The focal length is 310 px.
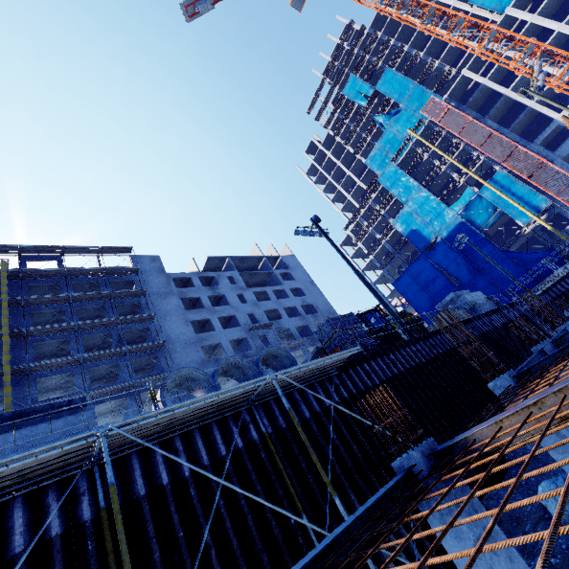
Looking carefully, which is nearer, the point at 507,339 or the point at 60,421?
the point at 60,421

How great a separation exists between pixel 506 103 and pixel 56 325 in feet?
216

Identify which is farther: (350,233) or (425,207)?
(350,233)

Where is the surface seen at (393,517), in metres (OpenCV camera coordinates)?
(1.52, 3.26, 4.33)

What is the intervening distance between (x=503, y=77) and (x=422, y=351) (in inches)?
2144

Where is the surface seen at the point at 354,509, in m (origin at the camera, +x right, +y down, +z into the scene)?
(1.93, 6.16, 8.49)

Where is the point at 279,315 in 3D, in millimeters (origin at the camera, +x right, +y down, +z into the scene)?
(-927, 5417, 53455)

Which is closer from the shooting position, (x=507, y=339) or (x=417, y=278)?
(x=507, y=339)

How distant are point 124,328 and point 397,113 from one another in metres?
59.8

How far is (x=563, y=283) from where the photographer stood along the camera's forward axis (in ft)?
114

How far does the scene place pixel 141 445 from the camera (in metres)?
7.08

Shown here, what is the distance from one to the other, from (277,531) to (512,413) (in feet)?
19.9

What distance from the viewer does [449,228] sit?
4906 centimetres

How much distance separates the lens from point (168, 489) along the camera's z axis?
22.5 feet

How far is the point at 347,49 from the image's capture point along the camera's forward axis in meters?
73.7

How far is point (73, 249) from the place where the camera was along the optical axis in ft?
126

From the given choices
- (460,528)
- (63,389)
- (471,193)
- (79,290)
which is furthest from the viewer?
(471,193)

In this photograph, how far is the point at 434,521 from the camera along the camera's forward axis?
4812 millimetres

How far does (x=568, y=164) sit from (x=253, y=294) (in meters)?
46.0

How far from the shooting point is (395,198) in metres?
57.9

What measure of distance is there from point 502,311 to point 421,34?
59.6 metres

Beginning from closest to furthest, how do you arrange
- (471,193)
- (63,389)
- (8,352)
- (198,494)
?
(198,494) → (8,352) → (63,389) → (471,193)

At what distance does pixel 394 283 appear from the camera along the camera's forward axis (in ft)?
187
